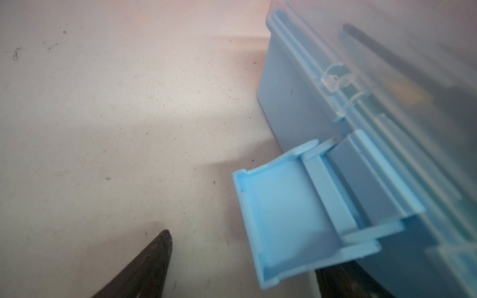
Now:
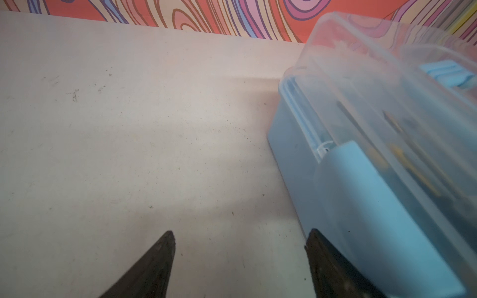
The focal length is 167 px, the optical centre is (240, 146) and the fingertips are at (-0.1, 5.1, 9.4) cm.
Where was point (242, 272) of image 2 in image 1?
[225, 250]
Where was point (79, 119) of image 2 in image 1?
[19, 80]
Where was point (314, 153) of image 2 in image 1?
[317, 87]
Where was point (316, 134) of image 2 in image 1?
[317, 64]
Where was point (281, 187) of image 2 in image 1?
[275, 151]
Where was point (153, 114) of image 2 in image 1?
[117, 74]
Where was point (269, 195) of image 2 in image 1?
[260, 160]
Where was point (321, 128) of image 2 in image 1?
[326, 50]
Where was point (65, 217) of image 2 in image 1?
out of view
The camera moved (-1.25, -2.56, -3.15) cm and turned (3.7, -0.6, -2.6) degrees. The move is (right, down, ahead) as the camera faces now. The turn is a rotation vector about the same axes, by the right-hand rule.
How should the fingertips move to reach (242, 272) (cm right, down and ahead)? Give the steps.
Same point in image 1: (225, 250)
Lens distortion: small
With the camera's turn undone = (225, 250) rotated by (-3.7, 0.6, 2.6) degrees = (221, 265)
Shift in x = 221 - 242 = -21 px
Pixels from centre = 221 - 240 = -19 px
Depth = (focal length * move right - pixels from centre * move ahead) / shift = (167 * (-1.25) - (-19) * (-3.15)) / (-21) = (-208.75 - 59.85) / (-21) = -268.6 / (-21) = 12.8 cm
Right of the camera: about 0.2 cm
Down from the camera: about 9.1 cm
Offset = (right, down, depth) - fingertips = (0.2, 9.1, 12.8) - (-0.1, 5.1, 9.4) = (0.3, 4.0, 3.4) cm
Would the fingertips close on that exact spot? no
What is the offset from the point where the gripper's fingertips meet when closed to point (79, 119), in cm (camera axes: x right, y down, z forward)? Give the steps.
Same point in image 1: (19, 80)
Lens distortion: small
With the camera's turn undone = (19, 80) rotated by (-3.7, 0.6, 2.6) degrees = (32, 84)
Shift in x = 32 - 79 = -47 px
Pixels from centre = 32 - 240 = -208 px
Depth = (focal length * move right - pixels from centre * move ahead) / shift = (167 * (-1.25) - (-208) * (-3.15)) / (-47) = (-208.75 - 655.2) / (-47) = -863.95 / (-47) = 18.4 cm
Right of the camera: about -17.9 cm
Down from the camera: about -2.8 cm
Offset = (right, down, depth) - fingertips = (-17.9, -2.8, 18.4) - (-0.1, 5.1, 9.4) = (-17.8, -7.9, 9.0) cm
Would the fingertips close on that exact spot? no
